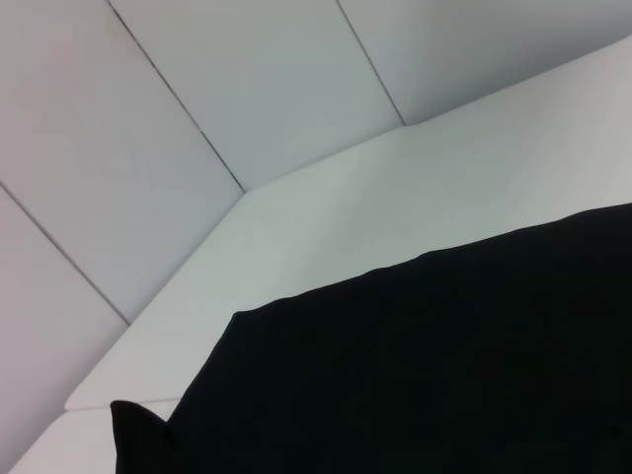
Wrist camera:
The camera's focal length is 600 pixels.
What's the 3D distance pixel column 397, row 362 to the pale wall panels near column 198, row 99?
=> 0.745 meters.
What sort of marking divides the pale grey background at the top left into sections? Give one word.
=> Lines
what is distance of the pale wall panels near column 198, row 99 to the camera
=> 1.092 meters.
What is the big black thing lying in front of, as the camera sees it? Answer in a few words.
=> A plain white surface
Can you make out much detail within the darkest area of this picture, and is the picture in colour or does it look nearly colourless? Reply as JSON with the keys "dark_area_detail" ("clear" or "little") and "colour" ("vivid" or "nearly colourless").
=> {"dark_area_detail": "little", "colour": "nearly colourless"}
